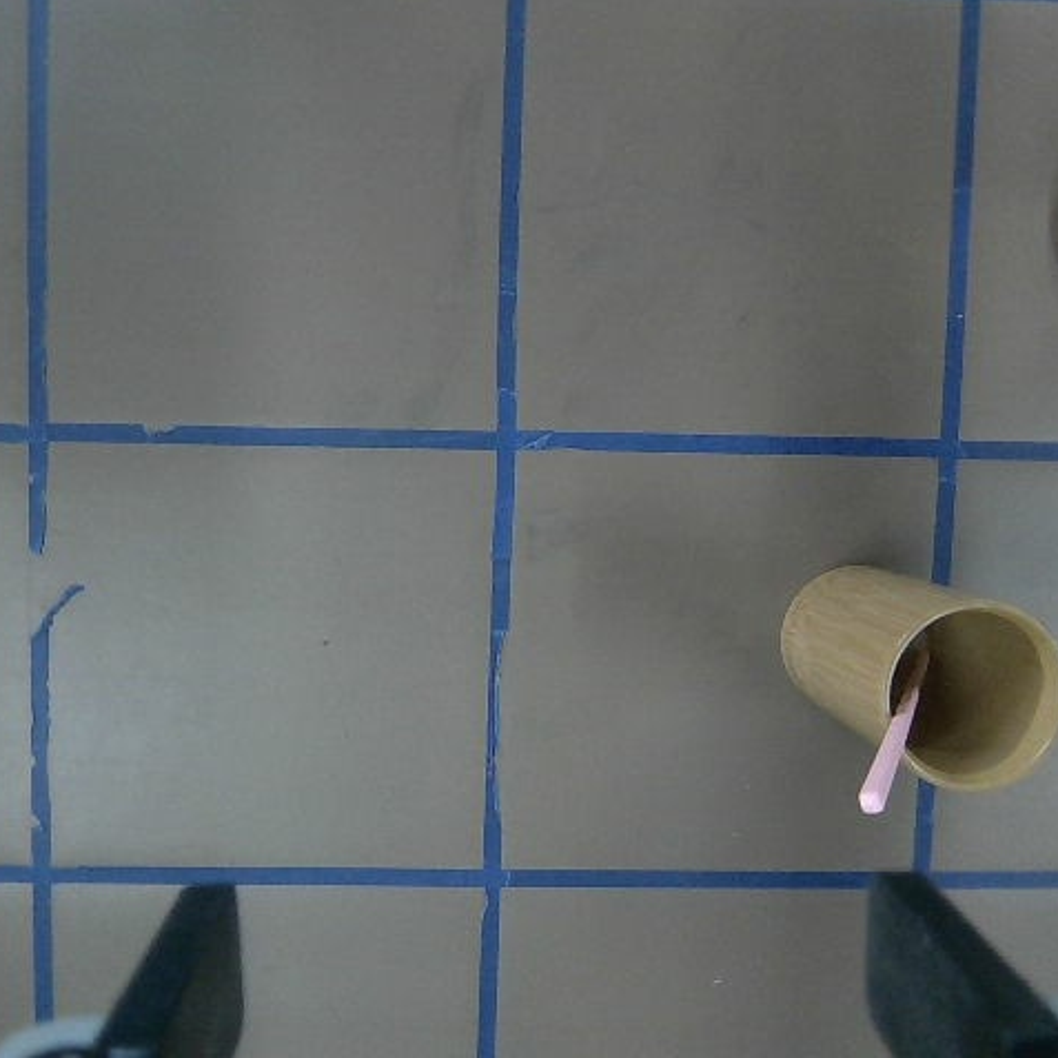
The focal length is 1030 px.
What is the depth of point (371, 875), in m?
0.56
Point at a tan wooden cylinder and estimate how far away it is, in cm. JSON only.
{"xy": [990, 713], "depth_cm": 46.9}
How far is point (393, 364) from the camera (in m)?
0.54
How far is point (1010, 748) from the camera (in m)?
0.44
